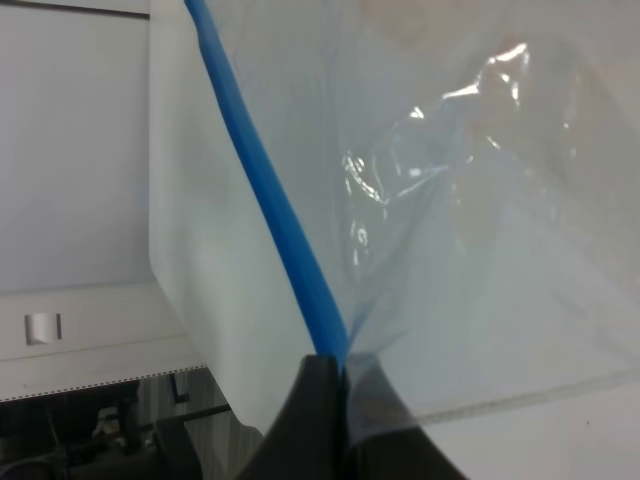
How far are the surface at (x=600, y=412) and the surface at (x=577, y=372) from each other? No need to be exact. Close to 9 millimetres.
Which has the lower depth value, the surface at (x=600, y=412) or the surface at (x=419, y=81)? Going with the surface at (x=600, y=412).
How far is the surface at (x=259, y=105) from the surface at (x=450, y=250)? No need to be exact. Around 228 millimetres.
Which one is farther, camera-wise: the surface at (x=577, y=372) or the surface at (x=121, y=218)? The surface at (x=121, y=218) sits farther back.
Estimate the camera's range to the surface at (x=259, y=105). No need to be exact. I'd say 464 millimetres.
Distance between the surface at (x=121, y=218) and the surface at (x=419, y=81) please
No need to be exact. Estimated: 650 millimetres.
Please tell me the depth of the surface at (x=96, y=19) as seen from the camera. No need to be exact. Depth: 714 millimetres.
